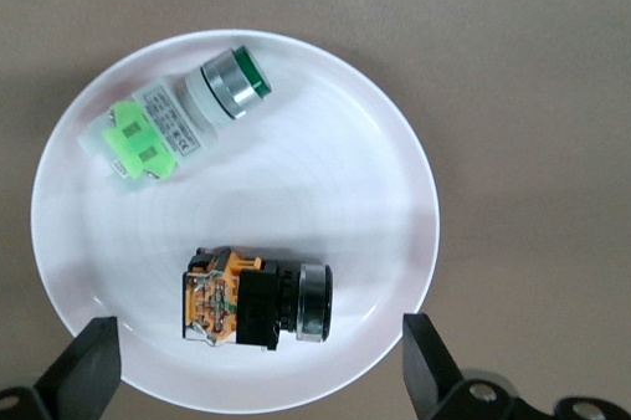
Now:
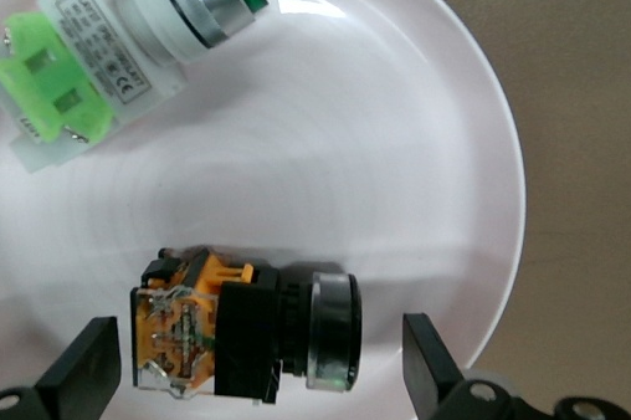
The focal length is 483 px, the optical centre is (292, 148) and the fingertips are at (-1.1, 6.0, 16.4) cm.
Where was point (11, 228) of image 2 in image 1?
[103, 230]
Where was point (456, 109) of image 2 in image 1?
[395, 154]
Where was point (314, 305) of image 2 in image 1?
[301, 285]
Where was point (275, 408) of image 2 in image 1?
[275, 353]
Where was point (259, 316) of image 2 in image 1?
[265, 291]
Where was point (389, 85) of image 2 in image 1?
[351, 138]
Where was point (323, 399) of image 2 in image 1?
[307, 347]
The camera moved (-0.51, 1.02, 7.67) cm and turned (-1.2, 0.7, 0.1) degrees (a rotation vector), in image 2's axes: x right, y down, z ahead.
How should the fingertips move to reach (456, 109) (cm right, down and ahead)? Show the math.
Match in image 1: (395, 154)
Lens distortion: small
With the camera's turn undone = (395, 154) rotated by (1.2, -0.7, -0.1) degrees = (389, 144)
Disparity in x = 389 - 456 = -67 px
Pixels from centre = 389 - 292 = 97 px
Depth = (focal length * move right - pixels from centre * move ahead) / disparity = (483 * (-0.51) - 97 * 7.67) / (-67) = (-246.33 - 743.99) / (-67) = -990.32 / (-67) = 14.8 cm
Right of the camera = (x - centre x) * depth / focal length = (456 - 292) * 14.8 / 483 = 5.0 cm
Down from the camera = (y - centre y) * depth / focal length = (109 - 148) * 14.8 / 483 = -1.2 cm
Offset = (right, down, depth) - fingertips = (5.0, -1.2, 14.8) - (-1.1, 6.0, 16.4) = (6.1, -7.2, -1.6) cm
If I closed now, would that point be between the fingertips? no
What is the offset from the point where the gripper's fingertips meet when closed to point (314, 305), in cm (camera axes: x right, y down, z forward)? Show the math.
Match in image 1: (301, 285)
Lens distortion: small
With the camera's turn undone = (301, 285) rotated by (1.2, -0.7, -0.1) degrees = (295, 274)
Disparity in y = 274 - 305 = -31 px
Pixels from centre = 274 - 148 = 126 px
Depth = (focal length * move down - pixels from centre * move ahead) / disparity = (483 * 1.02 - 126 * 7.67) / (-31) = (492.66 - 966.42) / (-31) = -473.76 / (-31) = 15.3 cm
Right of the camera = (x - centre x) * depth / focal length = (314 - 292) * 15.3 / 483 = 0.7 cm
Down from the camera = (y - centre y) * depth / focal length = (305 - 148) * 15.3 / 483 = 5.0 cm
Offset = (right, down, depth) - fingertips = (0.7, 5.0, 15.3) - (-1.1, 6.0, 16.4) = (1.8, -1.0, -1.1) cm
If I closed now, would that point be between the fingertips? maybe
